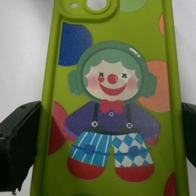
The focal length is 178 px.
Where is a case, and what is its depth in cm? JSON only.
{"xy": [110, 101], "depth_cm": 8.1}
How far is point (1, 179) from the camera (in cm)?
5.8
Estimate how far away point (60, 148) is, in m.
0.076
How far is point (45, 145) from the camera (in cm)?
7.6
